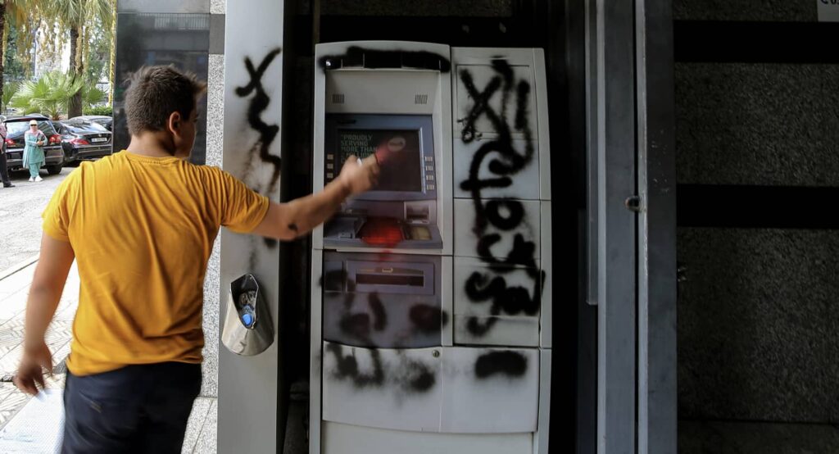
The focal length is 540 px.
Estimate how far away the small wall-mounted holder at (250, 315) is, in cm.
211.3
